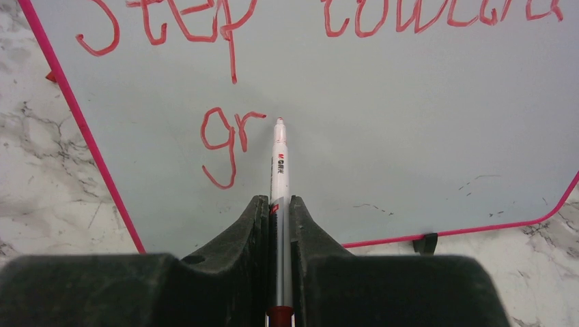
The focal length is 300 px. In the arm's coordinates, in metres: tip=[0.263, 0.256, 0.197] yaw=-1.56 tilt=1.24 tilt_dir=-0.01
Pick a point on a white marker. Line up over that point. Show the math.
White marker: at (279, 163)
Spot straight below the gripper: (276, 243)
Gap right in the image ≈ -0.001 m
Gap up in the image ≈ 0.024 m
Image right, in the arm's axes = (cos(yaw), sin(yaw)) = (cos(-1.56), sin(-1.56)) = (0.011, -1.000)
Image up, in the arm's axes = (-sin(yaw), cos(yaw)) = (1.000, 0.011)
Move = gap right × image right + gap up × image up = -0.001 × (0.011, -1.000) + 0.024 × (1.000, 0.011) = (0.024, 0.001) m
New position = tip + move = (0.263, 0.256) + (0.024, 0.001) = (0.287, 0.257) m
Length of the move = √(0.024² + 0.001²) = 0.024 m
Already lined up (within 0.02 m)? 0.024 ≥ 0.02, so no
